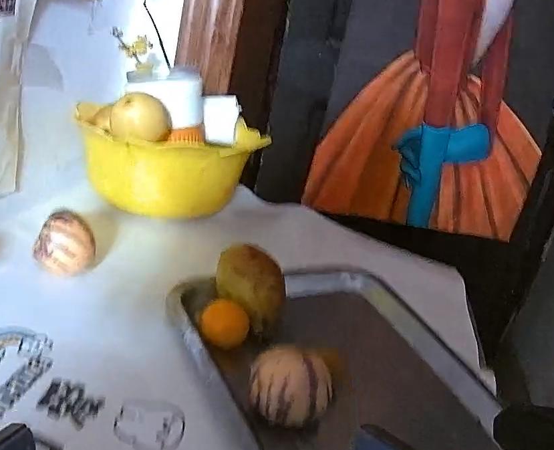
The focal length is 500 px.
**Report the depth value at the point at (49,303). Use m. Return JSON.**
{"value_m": 0.343}

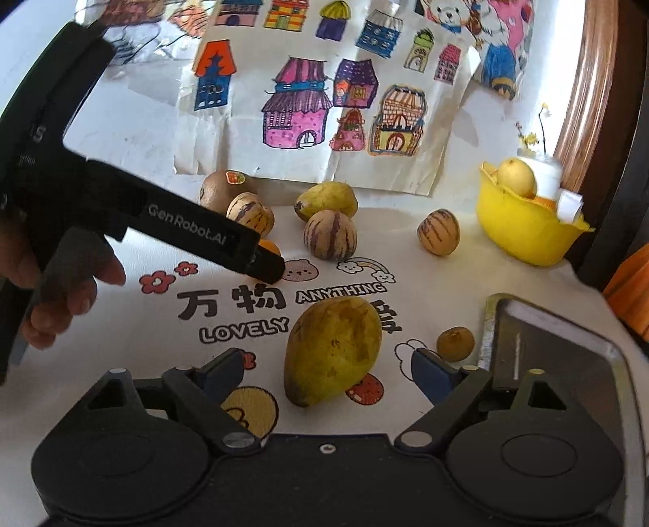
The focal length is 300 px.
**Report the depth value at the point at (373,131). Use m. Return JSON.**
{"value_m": 0.352}

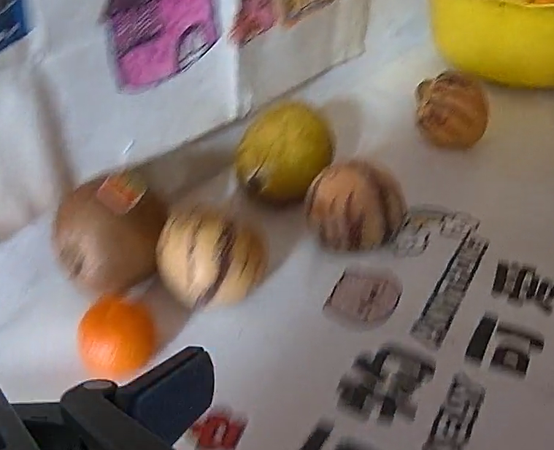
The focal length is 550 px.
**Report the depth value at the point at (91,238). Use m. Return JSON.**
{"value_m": 0.233}

